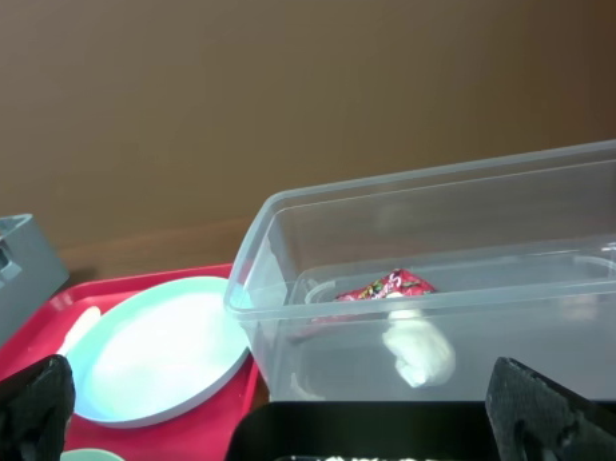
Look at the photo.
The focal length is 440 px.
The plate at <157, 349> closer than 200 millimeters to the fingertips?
No.
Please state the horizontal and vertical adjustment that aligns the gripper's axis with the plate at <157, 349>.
Left: 117 millimeters, then down: 207 millimeters.
